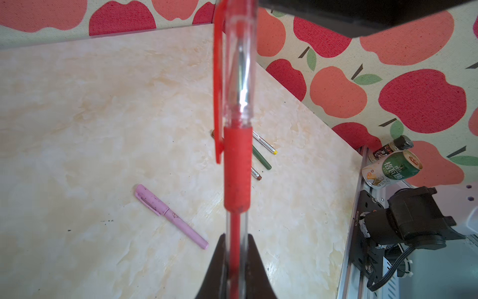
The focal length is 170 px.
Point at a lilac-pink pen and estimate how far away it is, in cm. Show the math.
Location: (143, 194)
Endpoints: (136, 188), (206, 248)
Size in the image = sqrt((206 - 136)**2 + (248 - 188)**2) = 92 px
True size ~ 13.6 cm
Distance = focal length * true size / size in the image = 170 * 13.6 / 92 = 25.1 cm
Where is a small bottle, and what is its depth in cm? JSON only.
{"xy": [402, 143], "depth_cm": 48.8}
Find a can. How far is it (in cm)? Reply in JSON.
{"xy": [400, 165], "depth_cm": 41.2}
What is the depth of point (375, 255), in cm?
34.6
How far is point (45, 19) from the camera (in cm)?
34.3
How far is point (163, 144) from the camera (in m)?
0.319
